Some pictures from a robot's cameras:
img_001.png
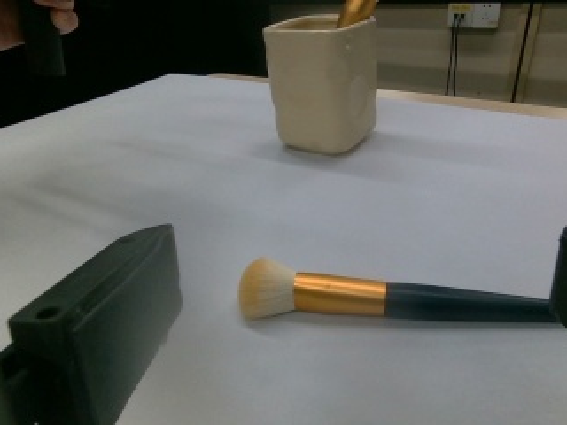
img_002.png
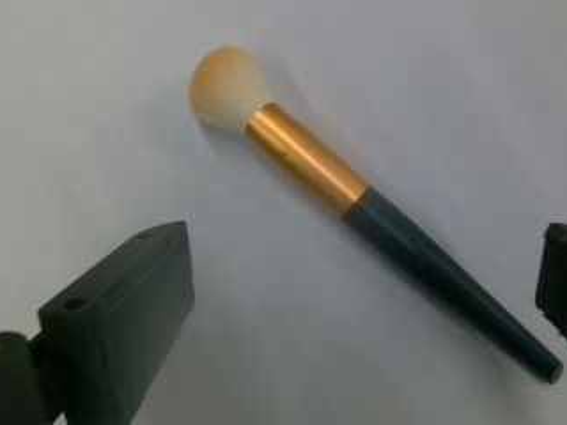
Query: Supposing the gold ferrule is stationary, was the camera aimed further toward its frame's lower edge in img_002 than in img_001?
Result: yes
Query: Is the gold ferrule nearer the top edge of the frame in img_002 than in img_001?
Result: yes
